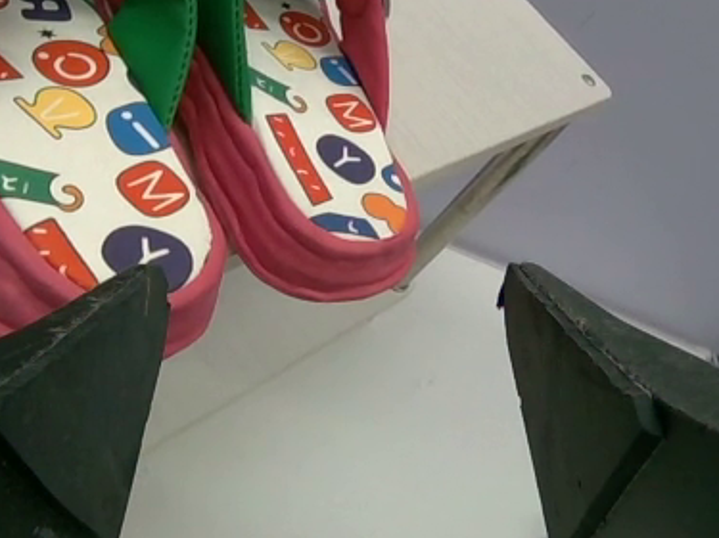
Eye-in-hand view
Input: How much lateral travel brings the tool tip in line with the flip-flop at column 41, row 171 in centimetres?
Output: Left: 8.9 cm
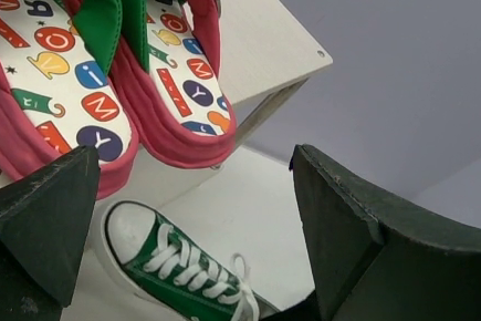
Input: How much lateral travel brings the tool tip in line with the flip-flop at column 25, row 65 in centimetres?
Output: Left: 10.1 cm
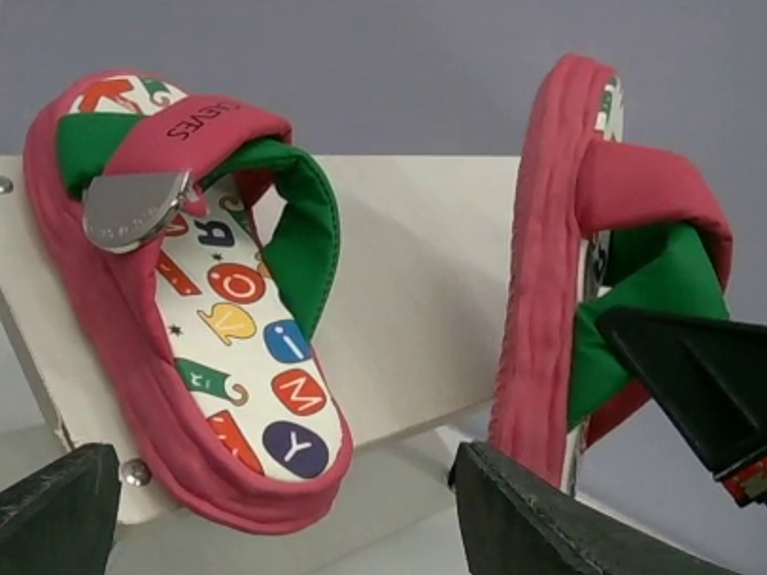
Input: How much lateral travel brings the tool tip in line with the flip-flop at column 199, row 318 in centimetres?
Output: Left: 3.9 cm
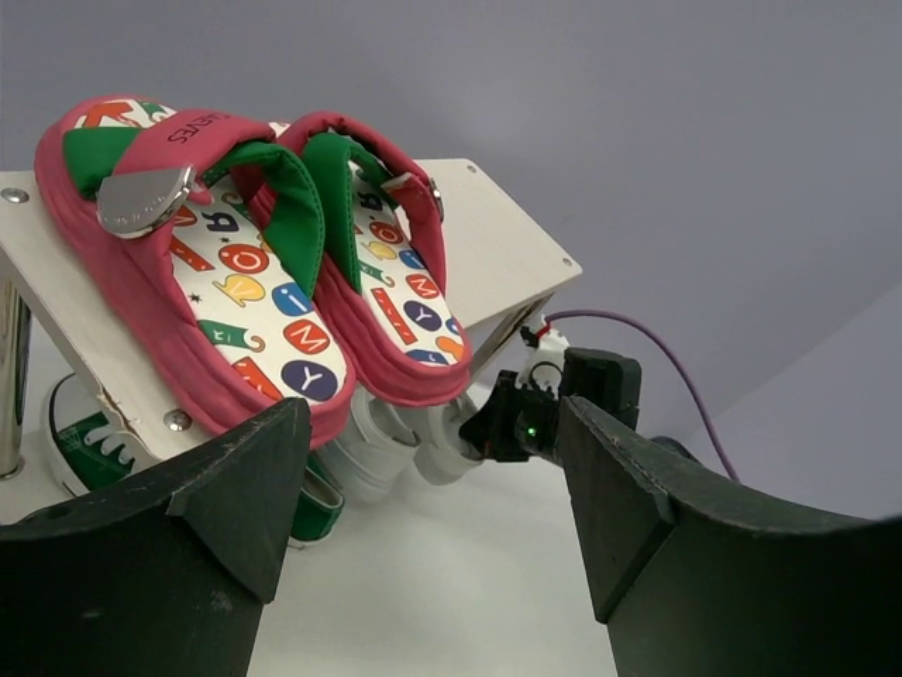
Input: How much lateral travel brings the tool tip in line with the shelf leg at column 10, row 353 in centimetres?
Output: Left: 27.8 cm
